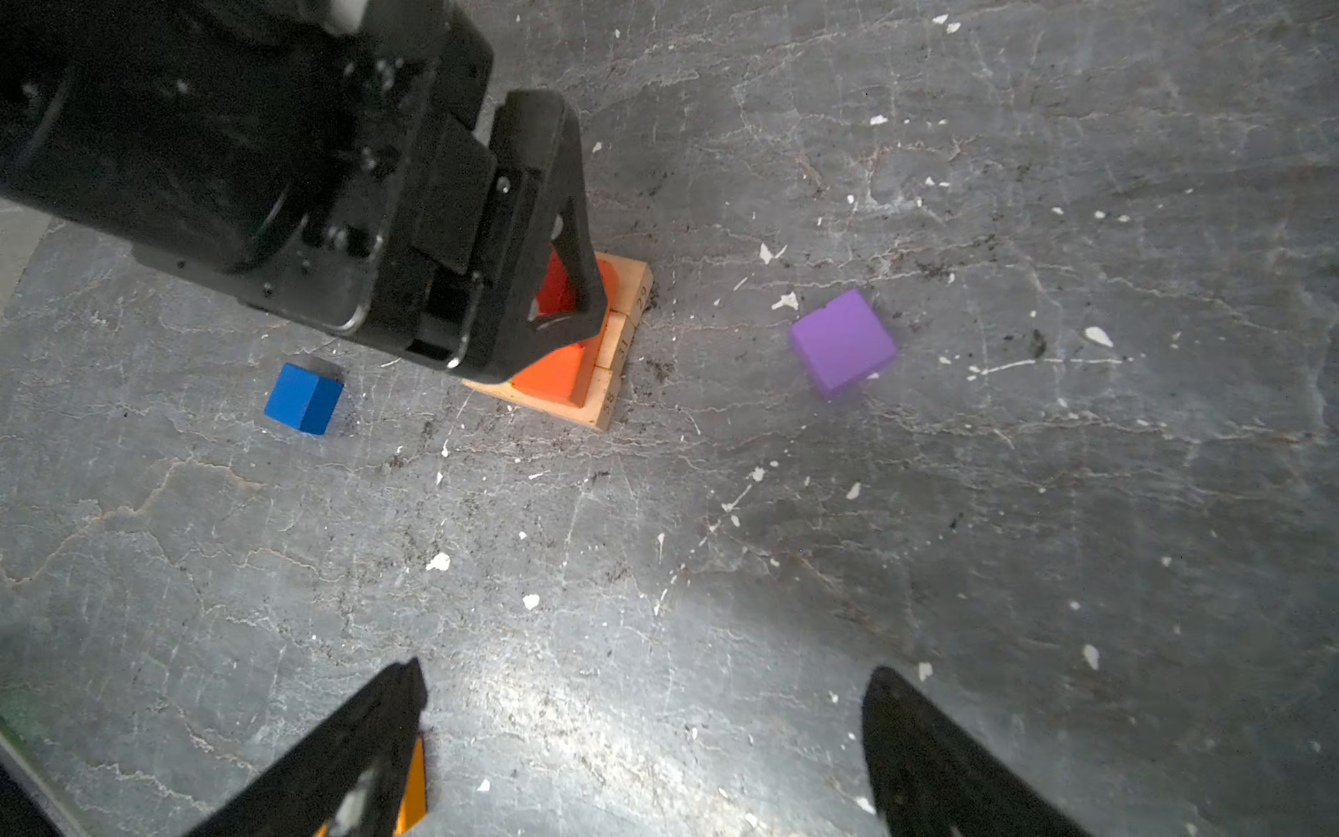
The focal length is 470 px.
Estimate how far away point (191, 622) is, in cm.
26.0
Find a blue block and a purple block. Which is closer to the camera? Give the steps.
Blue block: pixel (304, 396), depth ≈ 25.1 cm
Purple block: pixel (839, 338), depth ≈ 18.1 cm
Comparison: 18.1 < 25.1
Answer: purple block
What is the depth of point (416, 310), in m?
0.097
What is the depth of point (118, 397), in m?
0.320
